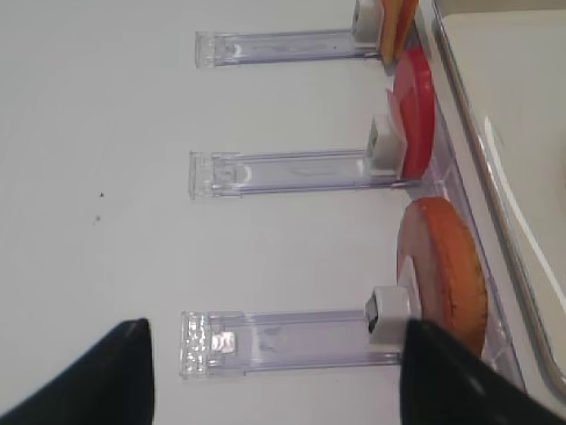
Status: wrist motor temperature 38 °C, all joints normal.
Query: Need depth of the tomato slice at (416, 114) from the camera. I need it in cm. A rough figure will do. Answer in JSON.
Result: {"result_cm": 35}
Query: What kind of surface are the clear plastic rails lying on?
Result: A plain white surface
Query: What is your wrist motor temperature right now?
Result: My wrist motor temperature is 38 °C.
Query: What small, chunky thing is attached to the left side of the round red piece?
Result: Block
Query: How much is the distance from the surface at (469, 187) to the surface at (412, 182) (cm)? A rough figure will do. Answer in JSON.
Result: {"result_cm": 4}
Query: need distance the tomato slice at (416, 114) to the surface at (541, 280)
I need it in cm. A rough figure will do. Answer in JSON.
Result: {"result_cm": 13}
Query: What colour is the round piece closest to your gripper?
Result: It is orange-brown.
